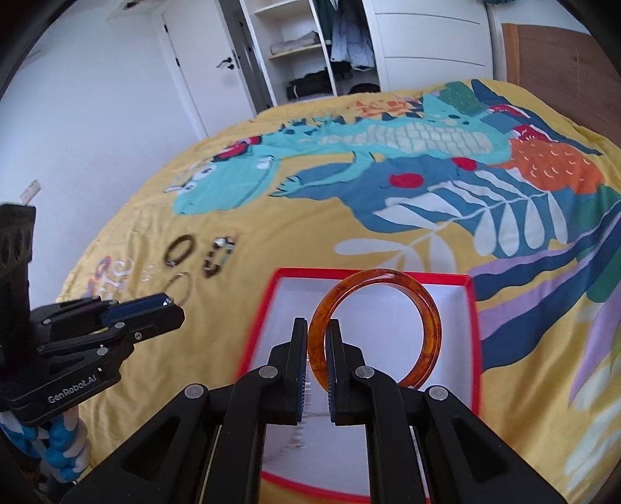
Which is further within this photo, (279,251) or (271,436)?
(279,251)

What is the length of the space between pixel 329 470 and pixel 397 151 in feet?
1.759

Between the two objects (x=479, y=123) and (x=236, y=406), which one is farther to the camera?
(x=479, y=123)

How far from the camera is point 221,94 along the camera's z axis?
58.93 inches

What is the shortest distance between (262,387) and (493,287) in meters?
0.257

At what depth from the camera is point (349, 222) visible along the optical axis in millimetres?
331

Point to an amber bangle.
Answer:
[424, 307]

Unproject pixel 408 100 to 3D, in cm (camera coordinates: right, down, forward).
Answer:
(34.8, -61.9, 70.0)

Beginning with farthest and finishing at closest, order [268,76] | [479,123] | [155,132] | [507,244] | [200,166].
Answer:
[155,132], [268,76], [200,166], [479,123], [507,244]

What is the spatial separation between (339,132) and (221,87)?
1599 mm

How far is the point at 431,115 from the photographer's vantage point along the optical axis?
587 mm

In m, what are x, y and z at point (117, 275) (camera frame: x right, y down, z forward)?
(-0.465, 0.024, 0.417)

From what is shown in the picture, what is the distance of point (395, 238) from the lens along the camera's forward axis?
0.961 feet

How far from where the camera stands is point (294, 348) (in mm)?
92

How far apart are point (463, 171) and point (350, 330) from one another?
0.354 m

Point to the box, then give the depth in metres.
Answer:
(470, 311), 0.184 metres

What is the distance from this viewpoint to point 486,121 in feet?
1.484

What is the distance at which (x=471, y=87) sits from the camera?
548mm

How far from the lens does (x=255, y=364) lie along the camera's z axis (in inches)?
8.38
